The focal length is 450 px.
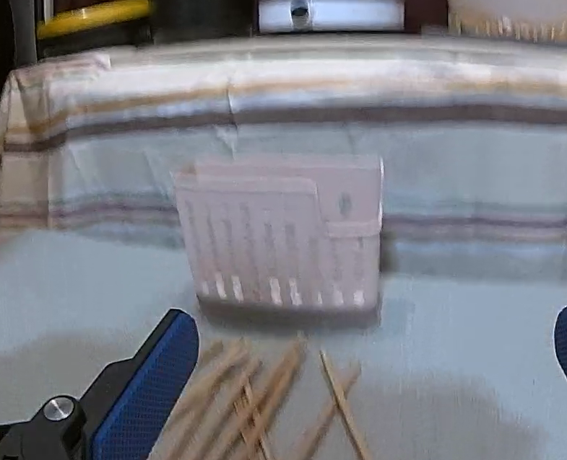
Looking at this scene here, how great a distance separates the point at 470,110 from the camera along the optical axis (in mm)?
468

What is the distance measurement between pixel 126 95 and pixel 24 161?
13.89 inches

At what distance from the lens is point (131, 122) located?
65.4cm

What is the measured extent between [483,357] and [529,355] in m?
0.042

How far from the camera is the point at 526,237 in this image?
503mm

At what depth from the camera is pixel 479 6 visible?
50.3 centimetres

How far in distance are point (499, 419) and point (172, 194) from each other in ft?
1.812

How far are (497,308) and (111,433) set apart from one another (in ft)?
1.362

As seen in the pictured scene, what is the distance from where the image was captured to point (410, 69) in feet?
1.658

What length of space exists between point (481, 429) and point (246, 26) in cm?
78.5

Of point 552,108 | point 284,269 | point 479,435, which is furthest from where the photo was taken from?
point 552,108

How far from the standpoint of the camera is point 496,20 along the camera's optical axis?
0.495 metres

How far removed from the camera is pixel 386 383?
34.1 centimetres

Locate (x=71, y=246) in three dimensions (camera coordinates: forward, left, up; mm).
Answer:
(615, 324, -30)

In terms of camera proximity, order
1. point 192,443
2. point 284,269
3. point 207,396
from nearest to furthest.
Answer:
point 192,443 → point 207,396 → point 284,269

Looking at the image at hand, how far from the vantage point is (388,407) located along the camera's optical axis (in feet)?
1.040

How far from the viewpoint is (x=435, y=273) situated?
22.35 inches

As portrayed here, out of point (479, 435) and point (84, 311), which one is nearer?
point (479, 435)

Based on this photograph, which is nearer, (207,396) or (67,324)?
(207,396)

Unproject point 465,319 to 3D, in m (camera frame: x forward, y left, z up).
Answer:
(0.399, -0.174, -0.091)

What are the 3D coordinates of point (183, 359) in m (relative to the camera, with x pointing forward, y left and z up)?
(0.113, 0.027, -0.034)

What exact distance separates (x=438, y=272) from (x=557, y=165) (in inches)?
8.36

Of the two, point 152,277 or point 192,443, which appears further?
point 152,277
